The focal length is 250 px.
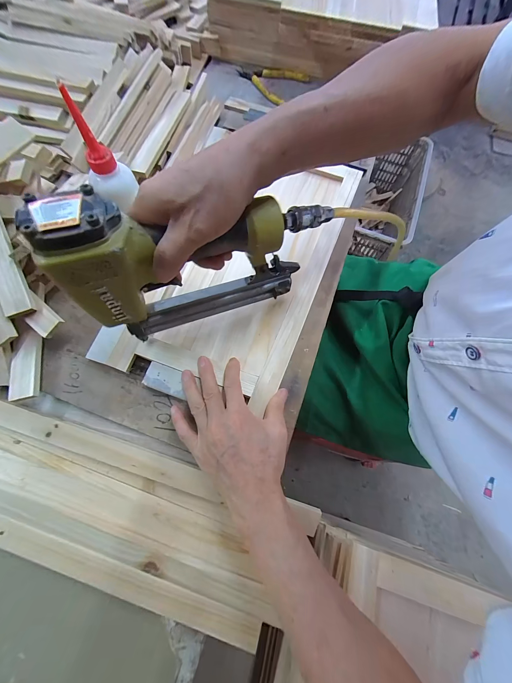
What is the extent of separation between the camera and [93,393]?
31.2 cm

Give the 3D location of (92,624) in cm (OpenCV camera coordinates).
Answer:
(-17.6, 30.3, 26.6)

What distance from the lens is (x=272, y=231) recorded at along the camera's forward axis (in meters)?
0.229

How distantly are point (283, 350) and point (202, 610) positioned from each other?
0.936ft

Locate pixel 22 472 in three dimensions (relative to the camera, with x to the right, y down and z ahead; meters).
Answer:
(-0.269, 0.151, 0.287)

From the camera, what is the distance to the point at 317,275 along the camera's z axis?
0.365m

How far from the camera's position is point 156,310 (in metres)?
0.277

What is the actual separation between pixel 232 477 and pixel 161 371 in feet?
0.495

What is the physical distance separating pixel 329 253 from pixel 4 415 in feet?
1.570

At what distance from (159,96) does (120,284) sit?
17.01 inches

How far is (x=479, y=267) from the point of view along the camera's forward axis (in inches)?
8.21

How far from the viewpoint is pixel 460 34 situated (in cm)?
19.6

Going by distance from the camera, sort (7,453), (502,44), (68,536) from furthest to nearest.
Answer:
(7,453), (68,536), (502,44)

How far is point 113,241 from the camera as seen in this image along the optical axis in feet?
0.579

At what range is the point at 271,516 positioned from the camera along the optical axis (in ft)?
0.709

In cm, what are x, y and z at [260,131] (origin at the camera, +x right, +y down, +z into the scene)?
(0.3, -14.6, 17.2)

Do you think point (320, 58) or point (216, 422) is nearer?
point (216, 422)

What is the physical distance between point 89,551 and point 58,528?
4.3cm

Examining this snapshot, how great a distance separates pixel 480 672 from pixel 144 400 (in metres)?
0.351

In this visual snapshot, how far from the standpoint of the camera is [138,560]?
25.9 cm

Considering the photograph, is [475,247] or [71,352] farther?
[71,352]

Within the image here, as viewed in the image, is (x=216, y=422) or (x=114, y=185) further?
(x=114, y=185)

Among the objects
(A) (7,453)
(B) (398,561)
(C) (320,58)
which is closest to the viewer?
(B) (398,561)
